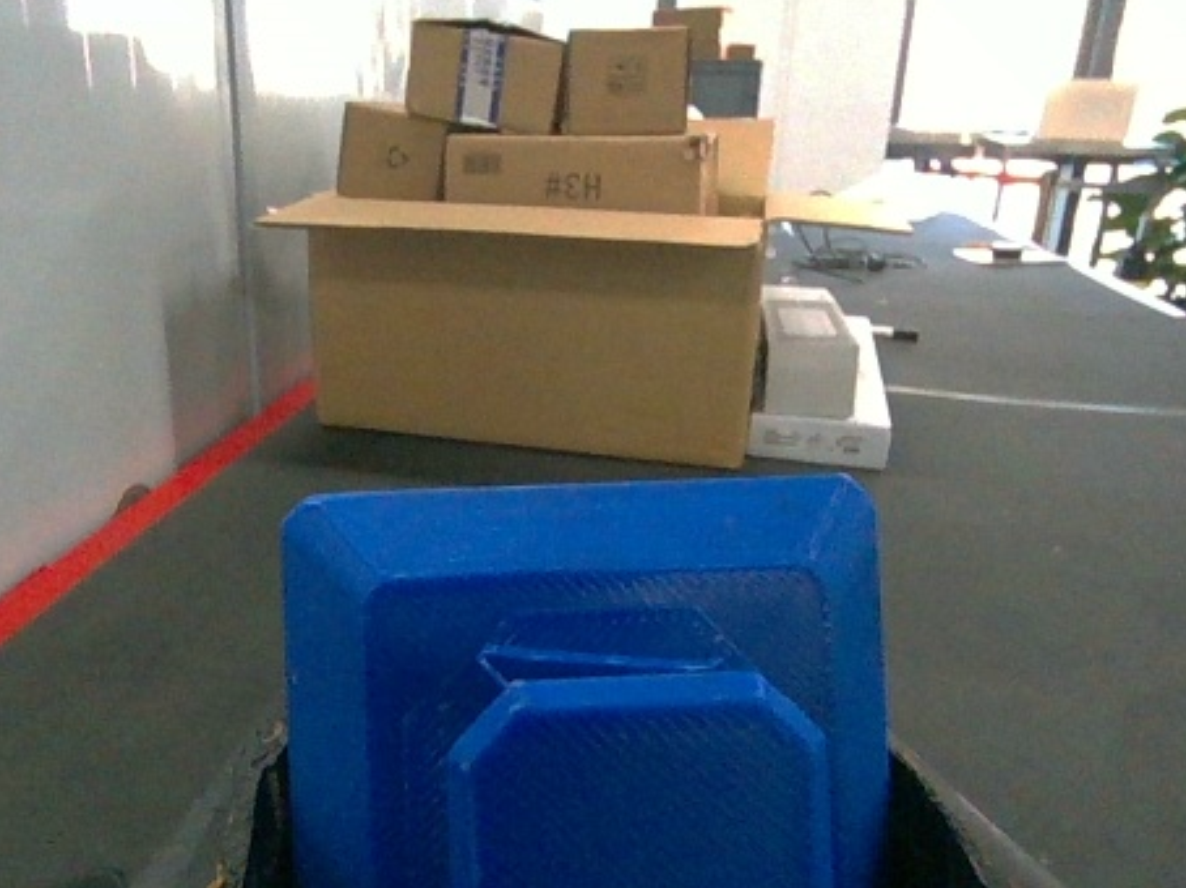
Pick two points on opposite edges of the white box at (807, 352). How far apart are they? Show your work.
True span ≈ 8.8 cm
Endpoints: (767, 352), (856, 354)
Span in the image = √((856 − 767)² + (354 − 352)²) = 89 px
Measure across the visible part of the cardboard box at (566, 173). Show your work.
True span ≈ 26.7 cm
Endpoints: (448, 173), (714, 173)
Span in the image = 714 − 448 = 266 px
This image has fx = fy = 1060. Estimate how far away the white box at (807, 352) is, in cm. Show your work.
Distance from the camera = focal length × true span ÷ span in the image = 1060 × 8.8 ÷ 89 = 104.8 cm
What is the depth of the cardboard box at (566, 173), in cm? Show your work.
Distance from the camera = focal length × true span ÷ span in the image = 1060 × 26.7 ÷ 266 = 106.4 cm
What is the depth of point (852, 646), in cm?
7.7
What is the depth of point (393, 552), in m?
0.076
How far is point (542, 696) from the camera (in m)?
0.069
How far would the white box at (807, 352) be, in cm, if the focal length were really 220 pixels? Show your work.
Distance from the camera = focal length × true span ÷ span in the image = 220 × 8.8 ÷ 89 = 21.8 cm
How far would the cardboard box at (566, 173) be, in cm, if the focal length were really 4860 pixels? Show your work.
Distance from the camera = focal length × true span ÷ span in the image = 4860 × 26.7 ÷ 266 = 487.8 cm
